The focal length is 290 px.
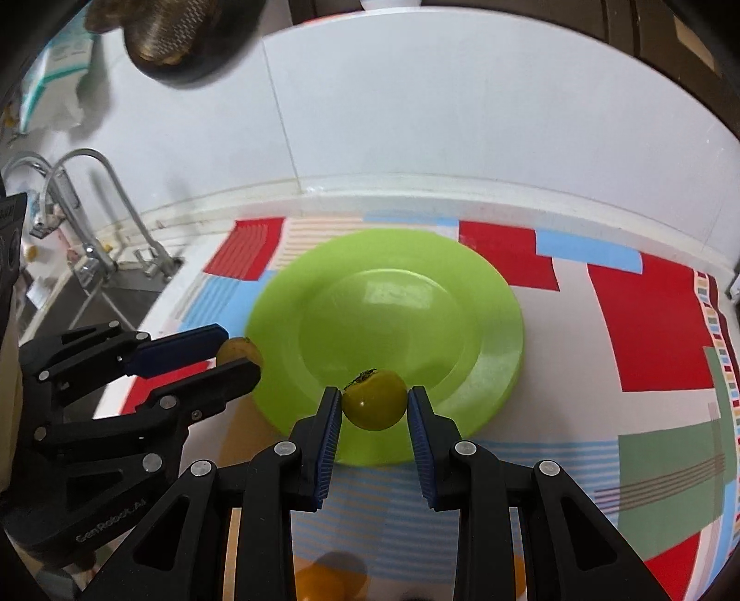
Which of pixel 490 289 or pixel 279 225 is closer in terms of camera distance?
pixel 490 289

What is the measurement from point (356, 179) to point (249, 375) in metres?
0.252

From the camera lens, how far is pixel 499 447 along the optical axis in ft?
0.521

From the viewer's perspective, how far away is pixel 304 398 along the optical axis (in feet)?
0.613

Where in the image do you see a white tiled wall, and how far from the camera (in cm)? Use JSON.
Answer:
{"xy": [416, 115], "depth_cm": 22.1}

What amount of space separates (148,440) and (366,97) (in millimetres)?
300

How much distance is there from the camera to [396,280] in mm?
250

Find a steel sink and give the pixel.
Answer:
(69, 301)

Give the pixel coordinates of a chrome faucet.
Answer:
(79, 222)

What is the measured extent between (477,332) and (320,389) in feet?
0.401

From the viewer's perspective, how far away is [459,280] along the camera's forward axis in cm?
23.5

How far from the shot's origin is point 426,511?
14.1 cm

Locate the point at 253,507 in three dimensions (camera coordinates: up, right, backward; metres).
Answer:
(-0.045, -0.028, -0.052)

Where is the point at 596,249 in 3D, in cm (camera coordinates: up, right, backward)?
(7.8, 25.2, -24.4)

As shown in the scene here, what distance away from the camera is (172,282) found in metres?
0.319

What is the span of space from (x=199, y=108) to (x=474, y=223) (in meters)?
0.361

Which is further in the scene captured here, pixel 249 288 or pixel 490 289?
pixel 249 288

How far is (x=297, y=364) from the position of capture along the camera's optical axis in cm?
20.8

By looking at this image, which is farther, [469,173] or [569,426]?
[469,173]

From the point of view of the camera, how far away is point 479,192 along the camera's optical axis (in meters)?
0.265
